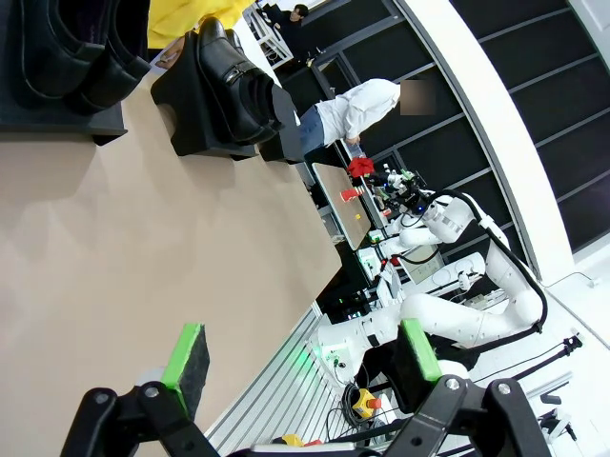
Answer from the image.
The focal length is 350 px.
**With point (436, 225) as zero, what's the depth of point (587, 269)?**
Just about 222.5 centimeters.

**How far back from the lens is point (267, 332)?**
It's 59.3 centimeters away.

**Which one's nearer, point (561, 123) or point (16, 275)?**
Point (16, 275), by the look of it.

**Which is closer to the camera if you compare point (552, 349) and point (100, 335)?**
Point (100, 335) is closest.

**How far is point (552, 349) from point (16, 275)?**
It comes to 390.3 centimeters.

